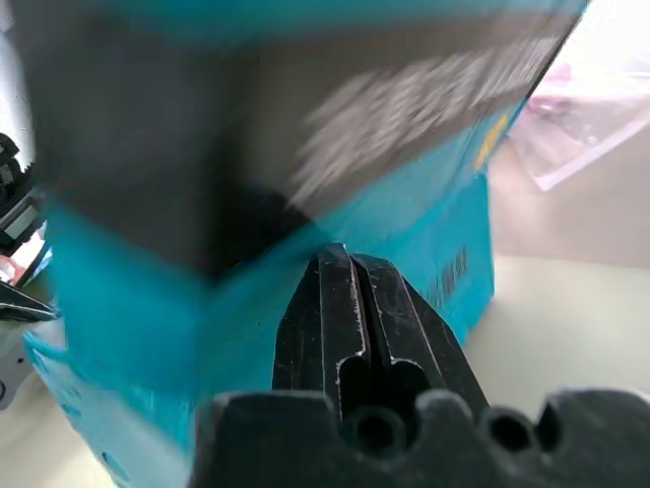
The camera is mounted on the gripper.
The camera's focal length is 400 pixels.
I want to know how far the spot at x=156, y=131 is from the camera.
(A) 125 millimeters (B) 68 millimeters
B
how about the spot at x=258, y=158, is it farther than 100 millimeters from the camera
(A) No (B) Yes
A
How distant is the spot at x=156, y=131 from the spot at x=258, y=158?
18 millimeters
